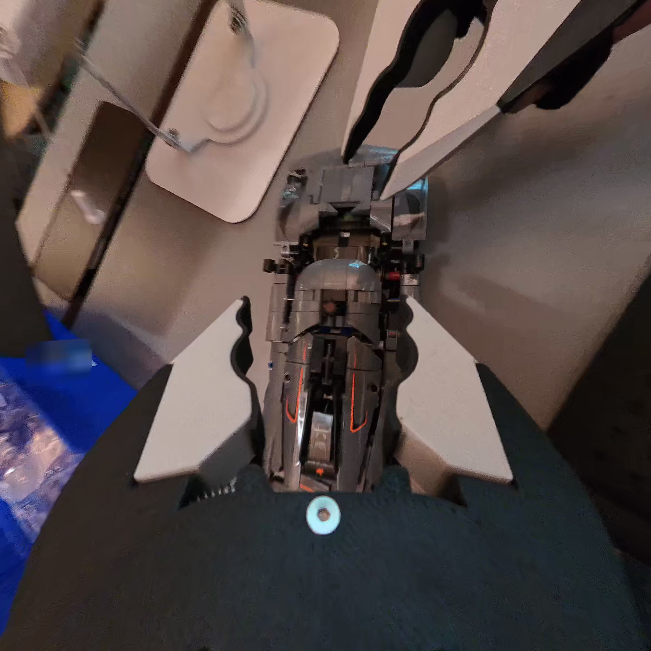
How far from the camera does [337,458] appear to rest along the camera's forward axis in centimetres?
18.7

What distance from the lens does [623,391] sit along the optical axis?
18.9 cm

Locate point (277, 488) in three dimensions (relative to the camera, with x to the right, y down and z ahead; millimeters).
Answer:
(-36, 122, 205)

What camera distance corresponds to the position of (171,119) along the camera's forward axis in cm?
32.2

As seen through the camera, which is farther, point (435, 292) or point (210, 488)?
point (435, 292)

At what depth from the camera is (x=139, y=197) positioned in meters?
0.336

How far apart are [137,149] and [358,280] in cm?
35.3

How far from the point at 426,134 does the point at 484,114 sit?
2.4cm

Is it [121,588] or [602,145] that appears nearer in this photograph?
[121,588]

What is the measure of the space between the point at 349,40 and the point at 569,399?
1.257 ft

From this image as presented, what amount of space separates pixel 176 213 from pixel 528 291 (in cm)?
37.0

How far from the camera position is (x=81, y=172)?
0.365 m

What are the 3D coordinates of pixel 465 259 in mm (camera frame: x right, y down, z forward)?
(121, -57, 236)

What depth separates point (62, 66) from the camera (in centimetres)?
16.3

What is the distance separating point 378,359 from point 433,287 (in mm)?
97

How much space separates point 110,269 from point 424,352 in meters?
0.402

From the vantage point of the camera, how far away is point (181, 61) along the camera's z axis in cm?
32.8

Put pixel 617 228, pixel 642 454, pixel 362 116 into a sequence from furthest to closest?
pixel 617 228 > pixel 642 454 > pixel 362 116

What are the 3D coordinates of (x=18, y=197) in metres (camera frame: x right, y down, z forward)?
(-0.632, -0.264, 0.563)

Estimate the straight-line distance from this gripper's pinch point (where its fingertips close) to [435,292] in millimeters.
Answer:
133

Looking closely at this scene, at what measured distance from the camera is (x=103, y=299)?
34.6cm

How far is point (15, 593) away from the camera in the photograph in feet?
0.871

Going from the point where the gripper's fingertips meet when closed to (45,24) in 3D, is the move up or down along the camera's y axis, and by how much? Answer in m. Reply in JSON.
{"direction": "up", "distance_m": 0.143}

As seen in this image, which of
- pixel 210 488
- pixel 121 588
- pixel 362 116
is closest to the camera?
pixel 121 588

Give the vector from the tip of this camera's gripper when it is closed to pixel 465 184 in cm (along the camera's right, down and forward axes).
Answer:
(12.2, -10.7, 8.7)

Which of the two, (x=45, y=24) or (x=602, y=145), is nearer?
(x=45, y=24)

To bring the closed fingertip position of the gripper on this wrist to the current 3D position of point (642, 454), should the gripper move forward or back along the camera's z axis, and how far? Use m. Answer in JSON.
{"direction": "forward", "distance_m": 0.032}
